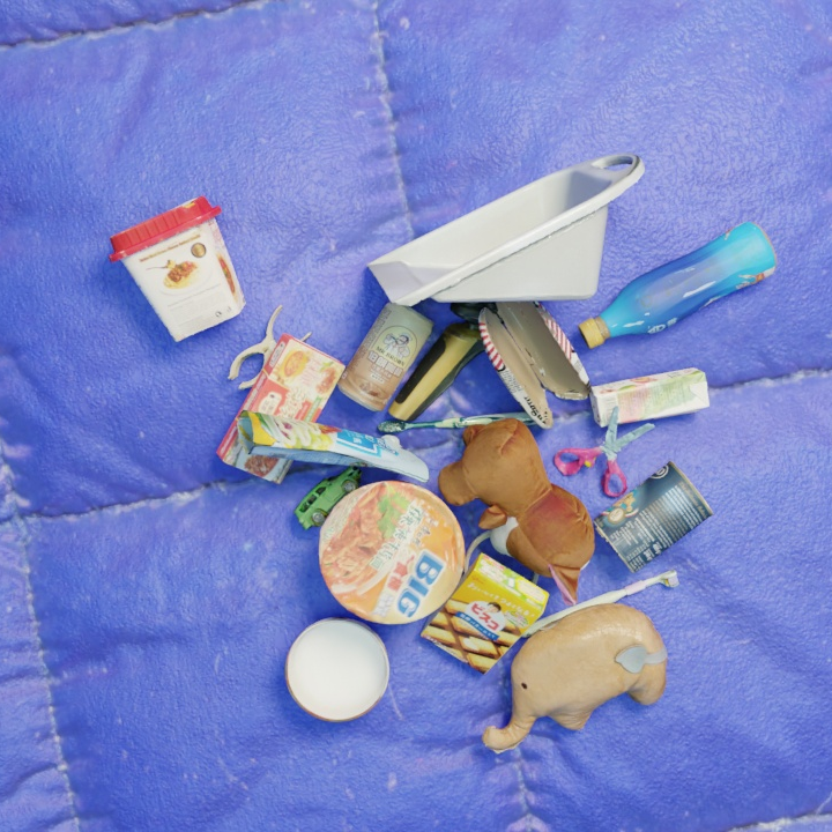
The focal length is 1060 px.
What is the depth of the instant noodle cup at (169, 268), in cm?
111.6
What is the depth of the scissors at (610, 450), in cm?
115.2
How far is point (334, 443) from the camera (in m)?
1.087
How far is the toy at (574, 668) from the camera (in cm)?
117.2
